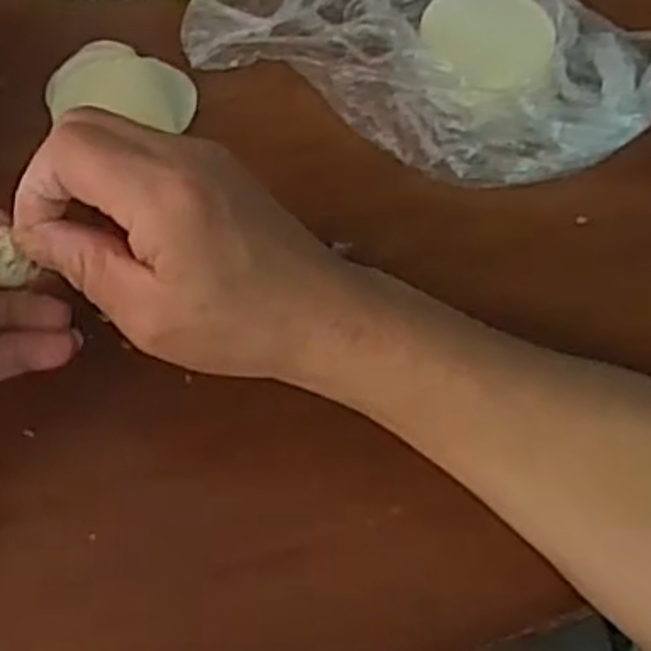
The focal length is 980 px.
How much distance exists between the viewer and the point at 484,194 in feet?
1.434

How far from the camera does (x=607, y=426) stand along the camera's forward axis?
0.330 m

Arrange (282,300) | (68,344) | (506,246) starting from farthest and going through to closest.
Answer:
(506,246), (68,344), (282,300)

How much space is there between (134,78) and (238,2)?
0.064m

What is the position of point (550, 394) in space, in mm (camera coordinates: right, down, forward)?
(70, 21, 334)

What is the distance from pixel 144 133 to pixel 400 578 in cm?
18.3

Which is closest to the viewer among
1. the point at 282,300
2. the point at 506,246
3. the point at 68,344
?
the point at 282,300

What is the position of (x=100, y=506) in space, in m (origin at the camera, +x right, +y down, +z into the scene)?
(-0.083, 0.066, 0.366)

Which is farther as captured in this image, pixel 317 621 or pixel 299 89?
pixel 299 89

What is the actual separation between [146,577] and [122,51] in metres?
0.242

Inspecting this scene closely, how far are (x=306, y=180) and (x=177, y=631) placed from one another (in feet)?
0.643

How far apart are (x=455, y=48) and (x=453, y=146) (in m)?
0.052

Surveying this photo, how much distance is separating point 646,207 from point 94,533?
26.8 cm

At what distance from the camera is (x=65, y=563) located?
35.7cm

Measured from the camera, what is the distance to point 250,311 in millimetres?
319

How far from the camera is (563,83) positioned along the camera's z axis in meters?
0.458

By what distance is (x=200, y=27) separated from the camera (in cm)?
44.4

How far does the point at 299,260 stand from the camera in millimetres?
326

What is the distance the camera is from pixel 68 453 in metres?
0.375

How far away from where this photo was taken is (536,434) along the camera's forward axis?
0.332 meters

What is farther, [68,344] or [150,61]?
[150,61]

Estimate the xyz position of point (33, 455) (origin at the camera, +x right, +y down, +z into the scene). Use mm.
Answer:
(-113, 50, 375)

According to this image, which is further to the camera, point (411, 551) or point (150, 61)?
point (150, 61)
